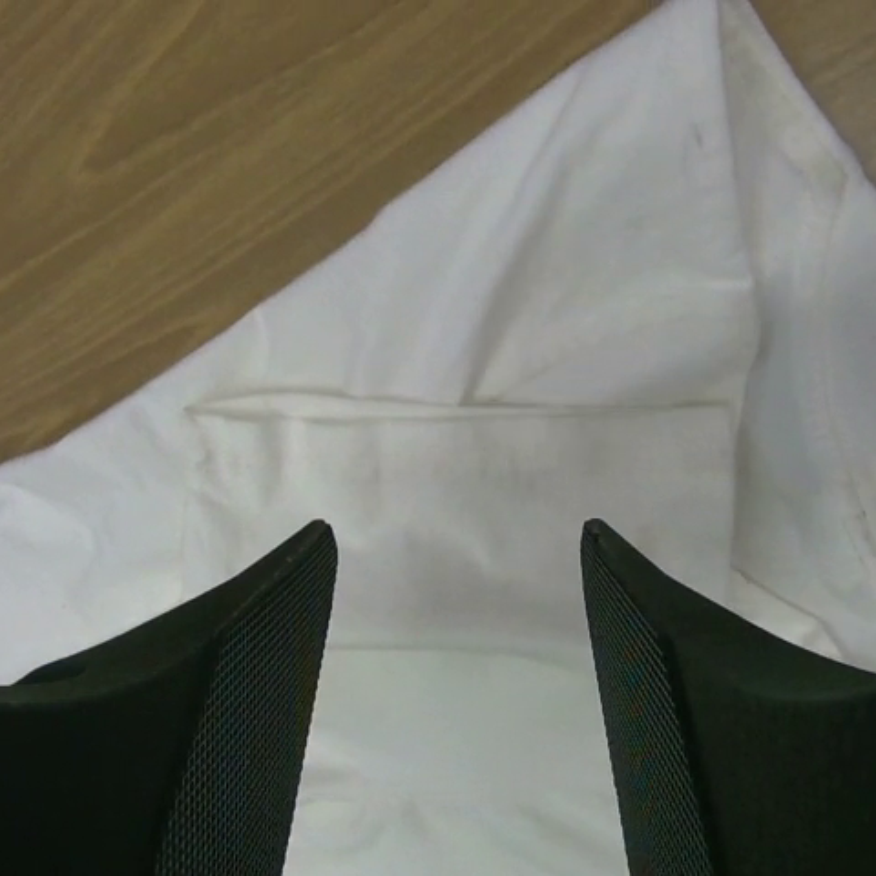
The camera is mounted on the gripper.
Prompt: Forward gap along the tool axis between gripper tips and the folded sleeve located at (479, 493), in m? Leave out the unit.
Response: 0.061

